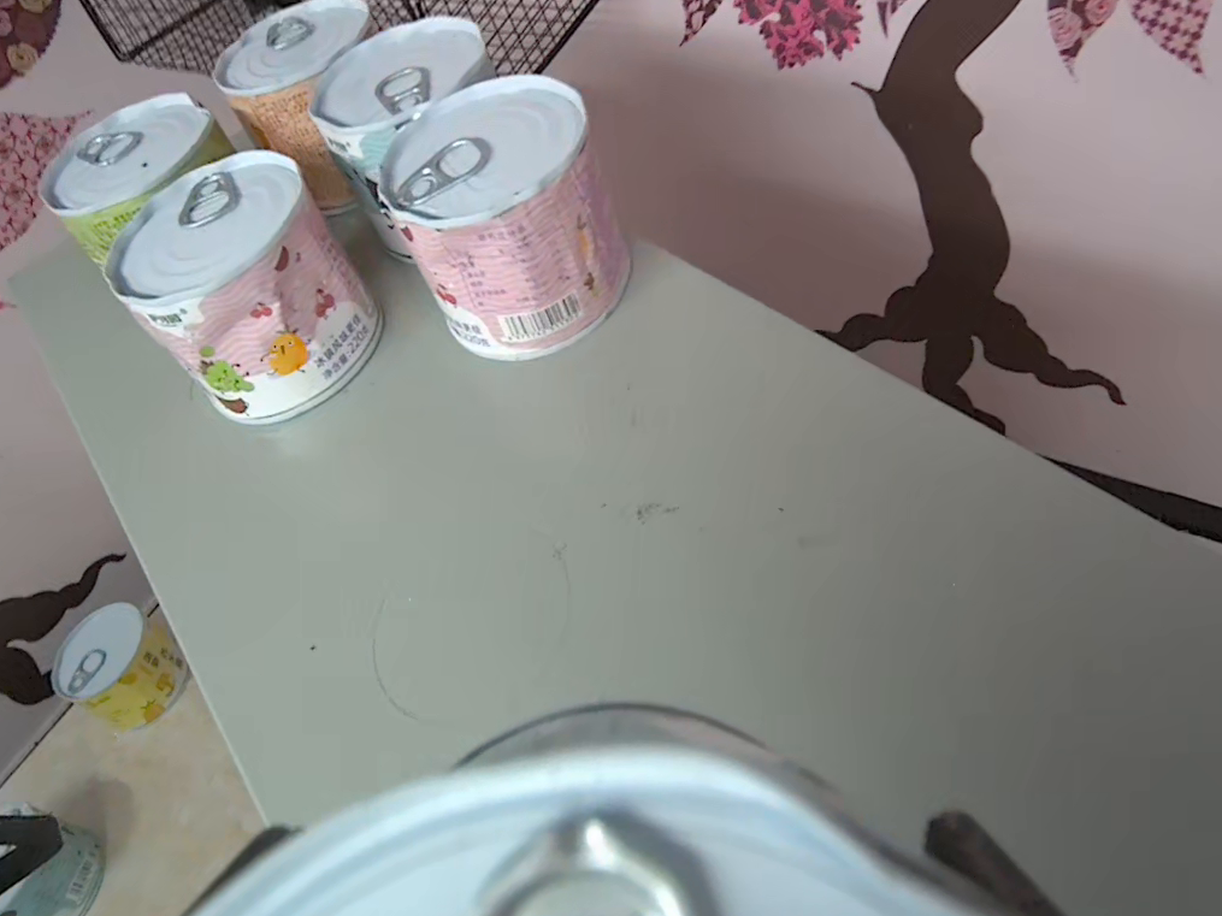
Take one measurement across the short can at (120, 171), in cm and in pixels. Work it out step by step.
Real span ≈ 7.1 cm
Edges: (62, 221), (199, 105)
Span in the image = √((199 - 62)² + (221 - 105)²) = 180 px
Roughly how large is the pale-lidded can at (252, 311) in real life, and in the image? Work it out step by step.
Real span ≈ 9.6 cm
Edges: (177, 180), (308, 409)
Span in the image = √((308 - 177)² + (409 - 180)²) = 264 px
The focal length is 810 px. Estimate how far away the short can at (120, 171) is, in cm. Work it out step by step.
Depth = focal length · real span / span in the image = 810 · 7.1 / 180 = 31.9 cm
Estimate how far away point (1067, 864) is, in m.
0.164
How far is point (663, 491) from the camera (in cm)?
24.3
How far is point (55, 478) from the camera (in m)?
0.696
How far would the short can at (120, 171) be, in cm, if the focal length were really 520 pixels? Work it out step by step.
Depth = focal length · real span / span in the image = 520 · 7.1 / 180 = 20.5 cm
